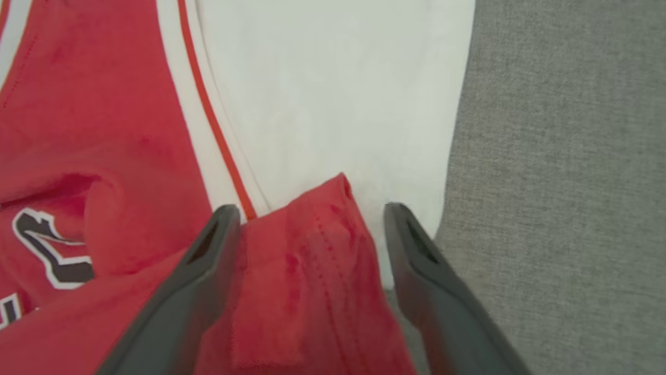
Prompt: Please verify whether the lens is less than 3in from the jersey @ column 104, row 111. Answer yes or no.
Response: No.

Prompt: At what distance from the camera does the surface at column 158, row 92 appear?
Response: 5.7in.

Prompt: Is the surface at column 430, row 73 more in the foreground than the surface at column 422, row 301? Answer yes or no.
Response: No.

Prompt: In this picture, how far from the camera is the surface at column 646, row 75?
Response: 6.1in.

Prompt: What distance separates the surface at column 525, row 325 from the camera?
Response: 5.3in.

Prompt: Tell me how far into the scene the surface at column 169, row 148 sits, measured from the camera.
Response: 5.5in.

